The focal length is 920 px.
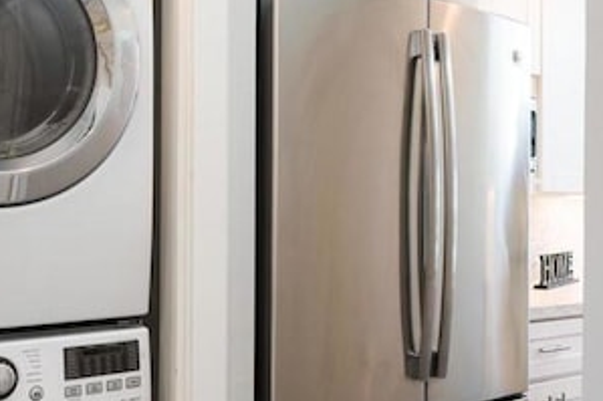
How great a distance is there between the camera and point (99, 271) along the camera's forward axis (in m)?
1.64

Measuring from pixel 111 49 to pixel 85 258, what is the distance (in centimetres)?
38

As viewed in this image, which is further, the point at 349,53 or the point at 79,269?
the point at 349,53

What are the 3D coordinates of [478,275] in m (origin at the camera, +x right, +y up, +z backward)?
(0.47, -0.20, -2.40)

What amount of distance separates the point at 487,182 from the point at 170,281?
1.01m

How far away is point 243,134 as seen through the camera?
1849mm

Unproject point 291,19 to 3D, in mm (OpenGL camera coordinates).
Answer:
(-22, 409, -2064)

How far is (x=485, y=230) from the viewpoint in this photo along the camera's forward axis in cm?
242

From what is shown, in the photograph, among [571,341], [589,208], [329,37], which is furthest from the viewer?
[571,341]

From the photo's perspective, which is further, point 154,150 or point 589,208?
point 154,150

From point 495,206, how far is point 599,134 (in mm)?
1080

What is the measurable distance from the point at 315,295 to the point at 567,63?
2.18m

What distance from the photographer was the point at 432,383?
229cm

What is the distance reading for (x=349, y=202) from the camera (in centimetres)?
214

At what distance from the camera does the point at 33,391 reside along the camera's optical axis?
1556 mm

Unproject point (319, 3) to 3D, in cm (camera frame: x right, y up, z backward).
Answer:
(4, 45, -211)

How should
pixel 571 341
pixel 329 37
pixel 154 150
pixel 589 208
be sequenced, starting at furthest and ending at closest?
pixel 571 341
pixel 329 37
pixel 154 150
pixel 589 208

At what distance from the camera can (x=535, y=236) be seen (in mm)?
3991

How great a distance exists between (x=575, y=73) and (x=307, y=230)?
7.25 ft

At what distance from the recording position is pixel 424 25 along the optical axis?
2.29 m

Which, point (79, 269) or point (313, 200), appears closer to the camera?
point (79, 269)

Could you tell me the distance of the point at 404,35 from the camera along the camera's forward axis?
7.38 ft

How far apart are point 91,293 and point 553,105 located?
2590 mm
